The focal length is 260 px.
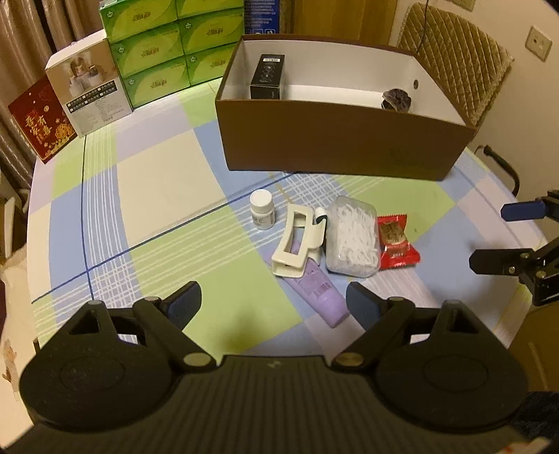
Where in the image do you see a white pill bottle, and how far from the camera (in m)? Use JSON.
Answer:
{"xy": [262, 209], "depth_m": 0.281}

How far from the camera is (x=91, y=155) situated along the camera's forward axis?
0.386 metres

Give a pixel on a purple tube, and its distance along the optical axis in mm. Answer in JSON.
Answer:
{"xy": [320, 293], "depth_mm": 243}

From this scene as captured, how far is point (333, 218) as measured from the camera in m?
0.282

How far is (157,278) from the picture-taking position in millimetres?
278

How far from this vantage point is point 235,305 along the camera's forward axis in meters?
0.263

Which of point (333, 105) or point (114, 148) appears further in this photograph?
point (114, 148)

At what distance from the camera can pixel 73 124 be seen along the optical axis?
379 millimetres

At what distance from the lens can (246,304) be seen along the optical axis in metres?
0.264

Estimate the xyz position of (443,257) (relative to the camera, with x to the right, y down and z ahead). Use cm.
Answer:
(22.1, 4.7, 28.4)

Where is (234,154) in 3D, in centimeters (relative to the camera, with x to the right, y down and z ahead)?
(-5.1, -8.8, 33.0)

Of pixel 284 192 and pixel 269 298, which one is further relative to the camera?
pixel 284 192

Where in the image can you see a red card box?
[38, 120]

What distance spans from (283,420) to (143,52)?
0.533m

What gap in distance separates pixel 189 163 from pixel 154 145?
89 mm

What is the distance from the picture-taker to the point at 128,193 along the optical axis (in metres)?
0.340

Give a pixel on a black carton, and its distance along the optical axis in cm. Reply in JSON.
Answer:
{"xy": [267, 77], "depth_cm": 35.3}

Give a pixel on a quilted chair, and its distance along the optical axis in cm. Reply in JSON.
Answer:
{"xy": [458, 66], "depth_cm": 58.3}

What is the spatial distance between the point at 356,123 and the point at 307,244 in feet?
0.492

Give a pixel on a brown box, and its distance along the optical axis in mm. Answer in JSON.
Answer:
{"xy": [342, 139], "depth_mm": 299}

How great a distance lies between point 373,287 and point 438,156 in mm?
208

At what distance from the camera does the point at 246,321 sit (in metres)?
0.254

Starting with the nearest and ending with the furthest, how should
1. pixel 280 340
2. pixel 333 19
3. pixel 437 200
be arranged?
pixel 280 340 → pixel 437 200 → pixel 333 19
